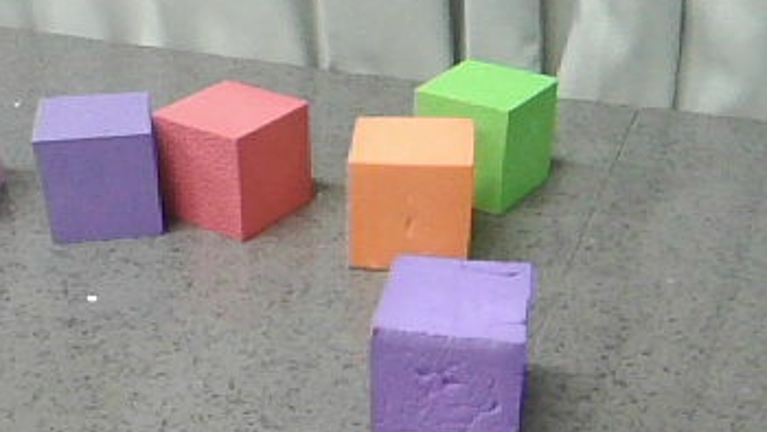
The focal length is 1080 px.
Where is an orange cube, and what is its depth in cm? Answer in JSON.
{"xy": [408, 163], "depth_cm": 52.4}
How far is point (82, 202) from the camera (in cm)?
57.6
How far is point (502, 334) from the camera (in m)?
0.400
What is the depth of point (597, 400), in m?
0.466
